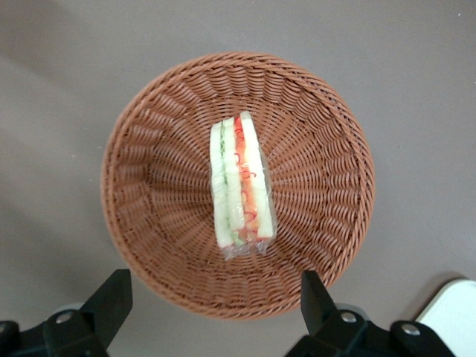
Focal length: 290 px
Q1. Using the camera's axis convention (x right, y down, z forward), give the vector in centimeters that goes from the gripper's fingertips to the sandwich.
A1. (1.2, -5.3, 9.3)

